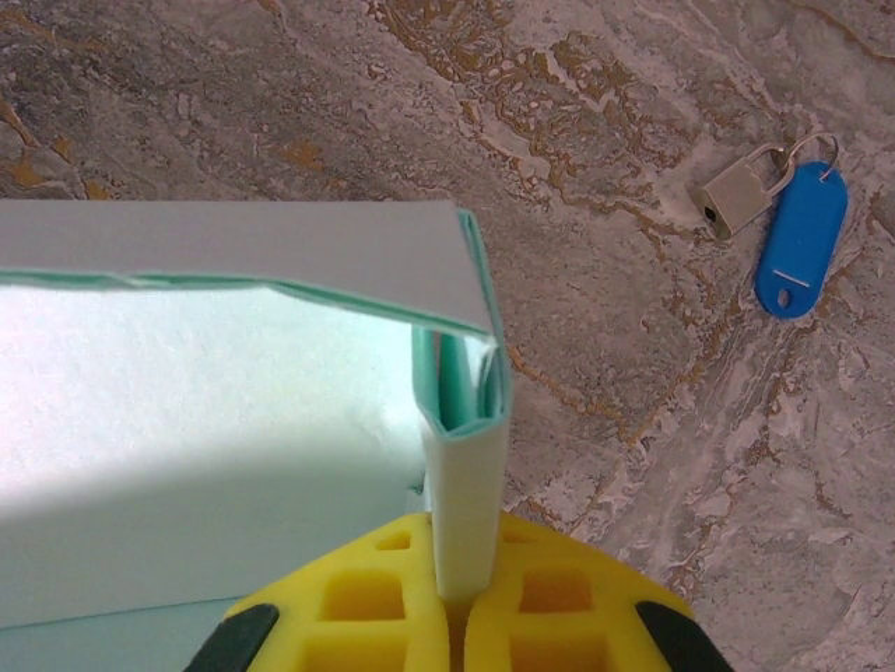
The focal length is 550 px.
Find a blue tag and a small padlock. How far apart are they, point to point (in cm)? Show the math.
Blue tag: at (797, 255), depth ≈ 16.4 cm
Small padlock: at (734, 196), depth ≈ 15.5 cm
Gap across the image ≈ 2.9 cm
Depth gap = 16.4 - 15.5 = 0.9 cm
Distance = √(gap across the image² + depth gap²) = √(2.9² + 0.9²) = 3.0 cm
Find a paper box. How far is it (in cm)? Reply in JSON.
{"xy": [244, 384], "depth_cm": 11.6}
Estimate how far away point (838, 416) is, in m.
0.17
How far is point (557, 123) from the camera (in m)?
0.15
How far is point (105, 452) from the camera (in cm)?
11.6
